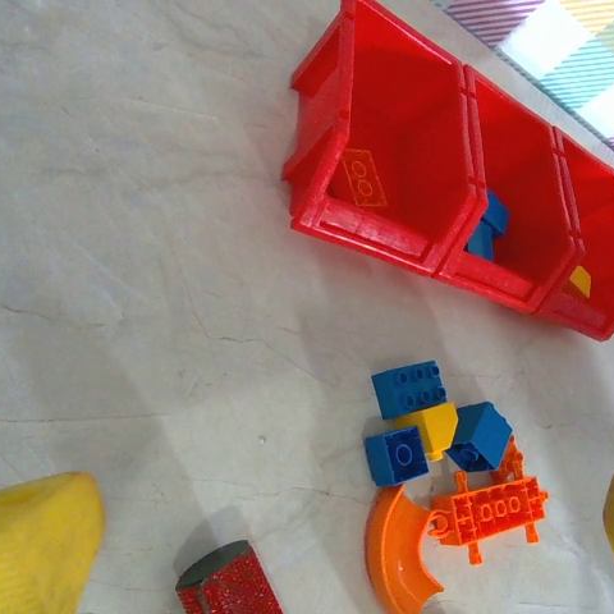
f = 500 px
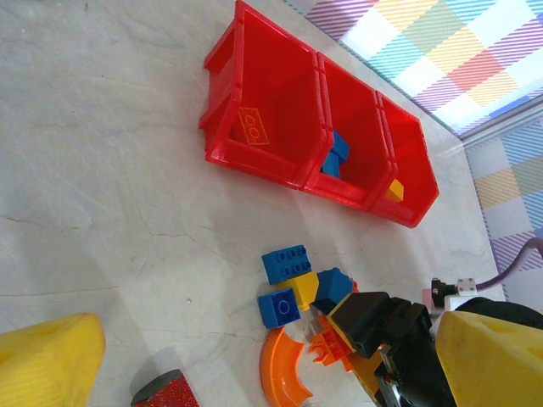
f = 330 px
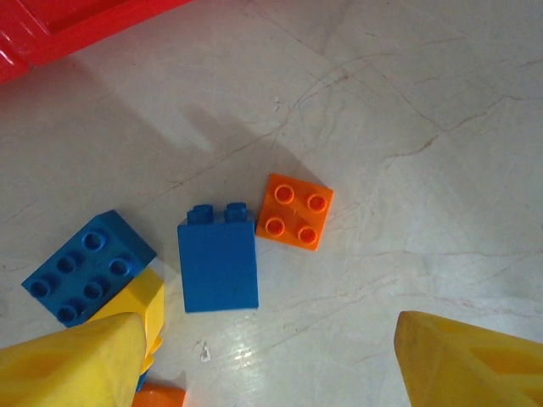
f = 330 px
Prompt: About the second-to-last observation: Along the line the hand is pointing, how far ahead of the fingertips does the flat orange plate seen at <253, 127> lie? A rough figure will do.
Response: about 13in

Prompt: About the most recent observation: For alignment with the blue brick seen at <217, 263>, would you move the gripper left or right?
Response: left

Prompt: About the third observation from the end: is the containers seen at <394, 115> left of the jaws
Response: no

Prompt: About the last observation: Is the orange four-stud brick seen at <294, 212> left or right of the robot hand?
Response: right

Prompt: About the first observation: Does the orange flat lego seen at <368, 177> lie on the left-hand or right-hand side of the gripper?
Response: right

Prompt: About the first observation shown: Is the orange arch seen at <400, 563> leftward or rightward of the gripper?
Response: right

